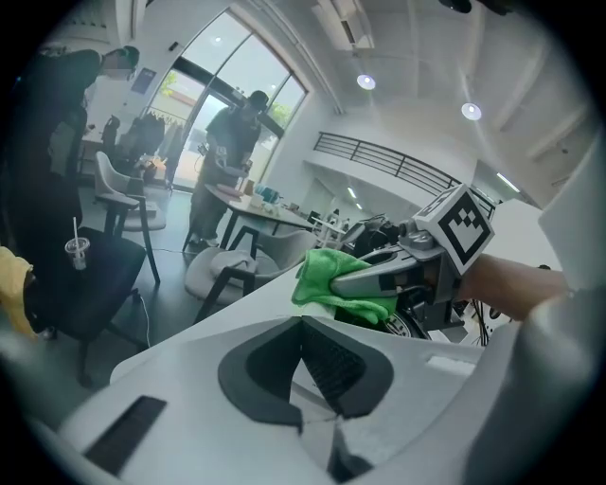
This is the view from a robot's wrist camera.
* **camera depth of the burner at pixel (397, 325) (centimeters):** 19
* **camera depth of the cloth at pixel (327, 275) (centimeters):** 17
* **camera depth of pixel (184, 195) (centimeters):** 253
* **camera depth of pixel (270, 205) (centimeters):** 108
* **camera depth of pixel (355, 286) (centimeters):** 15
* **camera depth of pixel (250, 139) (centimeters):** 123
